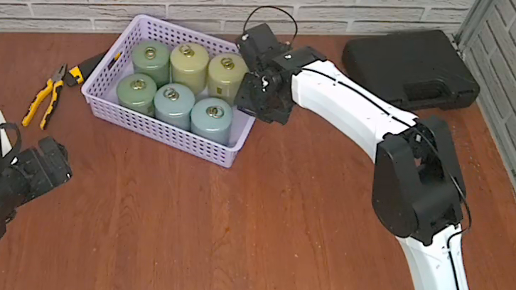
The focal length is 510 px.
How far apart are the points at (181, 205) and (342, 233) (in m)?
0.295
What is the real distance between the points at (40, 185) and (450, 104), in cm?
83.8
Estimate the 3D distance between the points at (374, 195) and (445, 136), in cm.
10.8
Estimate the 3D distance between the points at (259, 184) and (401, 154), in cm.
43.7
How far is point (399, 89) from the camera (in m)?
1.054
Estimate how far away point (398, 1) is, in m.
1.195
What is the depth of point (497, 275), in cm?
88.0
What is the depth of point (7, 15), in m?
1.231
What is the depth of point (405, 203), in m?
0.581
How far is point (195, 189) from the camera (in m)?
0.977
